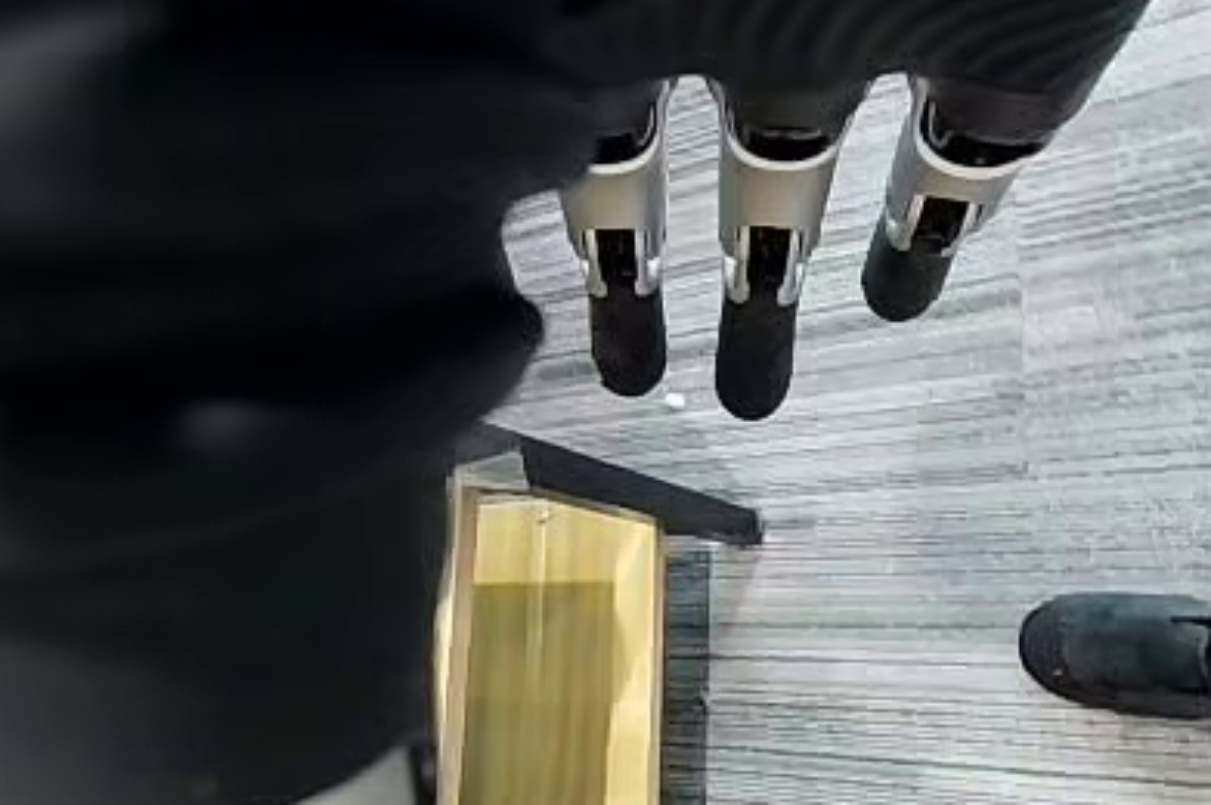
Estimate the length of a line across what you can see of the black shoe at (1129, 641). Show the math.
True size: about 6.3 cm
Edge pixels: (1124, 712), (1133, 595)
Size in pixels = sqrt((1133 - 1124)^2 + (712 - 595)^2) = 117 px
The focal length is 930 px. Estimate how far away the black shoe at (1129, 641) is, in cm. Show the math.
Distance from the camera = focal length * true size / size in pixels = 930 * 6.3 / 117 = 50.1 cm
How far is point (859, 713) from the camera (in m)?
0.59
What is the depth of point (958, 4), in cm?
6.7
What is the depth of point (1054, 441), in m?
0.56
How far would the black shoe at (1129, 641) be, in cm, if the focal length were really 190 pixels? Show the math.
Distance from the camera = focal length * true size / size in pixels = 190 * 6.3 / 117 = 10.2 cm
